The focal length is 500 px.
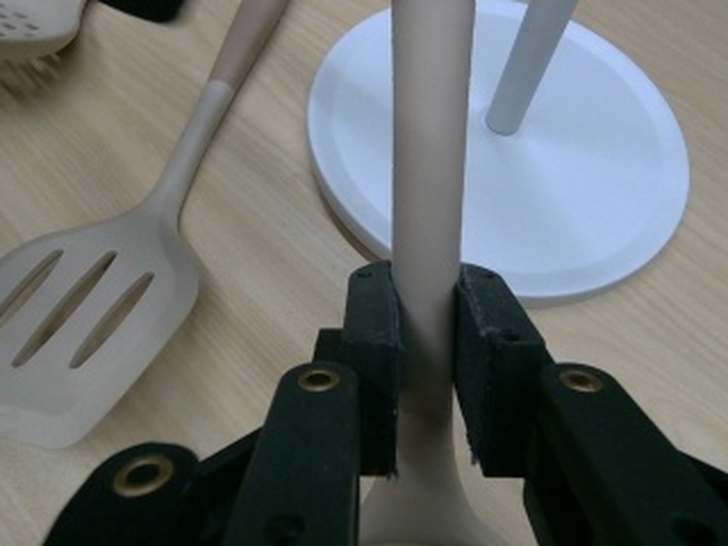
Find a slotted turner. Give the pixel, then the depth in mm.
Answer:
(69,331), 175 mm

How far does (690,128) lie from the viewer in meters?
0.289

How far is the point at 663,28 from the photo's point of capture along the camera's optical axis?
33.0cm

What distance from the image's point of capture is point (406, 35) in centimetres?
7.0

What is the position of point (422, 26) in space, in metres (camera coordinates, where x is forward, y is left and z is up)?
(0.070, -0.008, 0.035)

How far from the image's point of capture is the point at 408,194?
0.077 m

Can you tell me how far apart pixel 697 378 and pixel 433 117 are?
0.709 feet

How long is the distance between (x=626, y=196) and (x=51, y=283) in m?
0.263

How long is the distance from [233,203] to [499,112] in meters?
0.142

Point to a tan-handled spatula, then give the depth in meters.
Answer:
(426, 146), 0.074 meters

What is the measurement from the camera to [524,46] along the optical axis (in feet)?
0.717

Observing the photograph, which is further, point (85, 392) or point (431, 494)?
point (85, 392)

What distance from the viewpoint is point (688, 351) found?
0.225 metres

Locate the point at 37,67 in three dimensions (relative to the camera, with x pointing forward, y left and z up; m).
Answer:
(0.271, 0.176, 0.111)

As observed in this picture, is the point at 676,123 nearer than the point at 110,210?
No

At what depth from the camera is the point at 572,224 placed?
239mm

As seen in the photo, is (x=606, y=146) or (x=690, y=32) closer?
(x=606, y=146)

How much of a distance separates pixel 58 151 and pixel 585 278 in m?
0.262

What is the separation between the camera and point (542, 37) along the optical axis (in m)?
0.210
